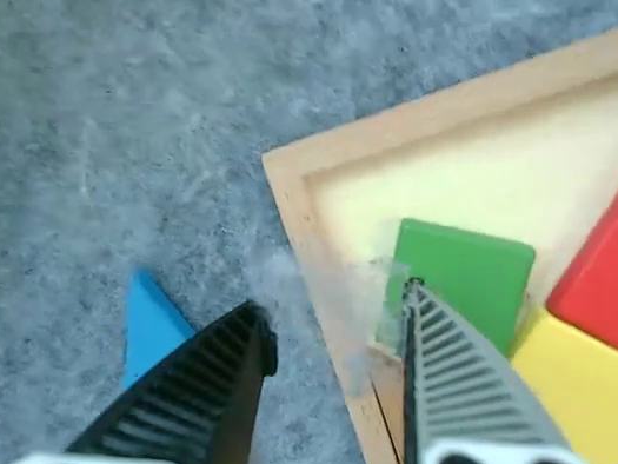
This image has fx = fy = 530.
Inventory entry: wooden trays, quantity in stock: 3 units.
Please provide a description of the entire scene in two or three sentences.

A wooden tray with a pale interior rests on a mottled grey surface and holds green, red and yellow pieces. A blue piece with a pointed corner lies outside the tray. The two ribbed jaws of a gripper extend into view from the bottom of the image.

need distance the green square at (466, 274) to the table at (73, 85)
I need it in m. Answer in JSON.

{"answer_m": 0.123}

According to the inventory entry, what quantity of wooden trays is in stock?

The inventory entry lists 3 units in stock.

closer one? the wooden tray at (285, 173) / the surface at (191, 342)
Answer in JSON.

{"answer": "surface at (191, 342)"}

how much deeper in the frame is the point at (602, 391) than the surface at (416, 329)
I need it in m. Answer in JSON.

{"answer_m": 0.031}

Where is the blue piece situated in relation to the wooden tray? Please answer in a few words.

Outside the tray, to its left.

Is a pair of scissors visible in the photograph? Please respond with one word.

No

